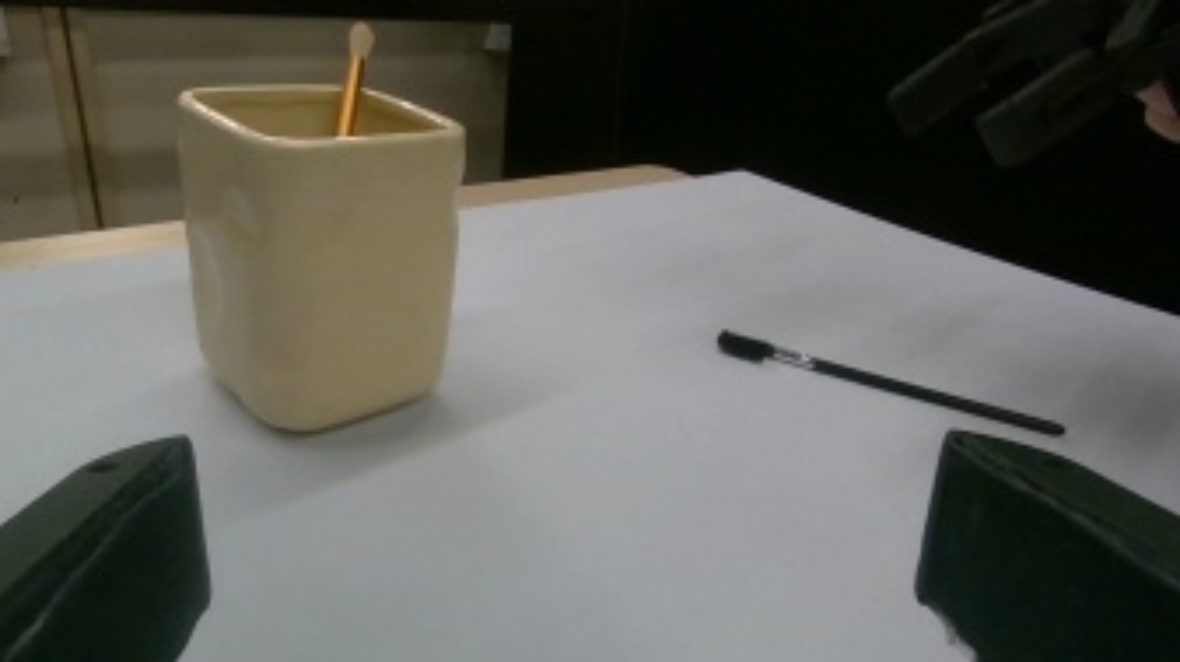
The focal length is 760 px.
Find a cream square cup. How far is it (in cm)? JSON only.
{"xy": [320, 211], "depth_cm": 23.8}
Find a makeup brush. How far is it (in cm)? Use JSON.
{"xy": [358, 36], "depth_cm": 30.0}
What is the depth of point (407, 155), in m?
0.249
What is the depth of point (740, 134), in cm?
132.6
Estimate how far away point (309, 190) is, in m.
0.233
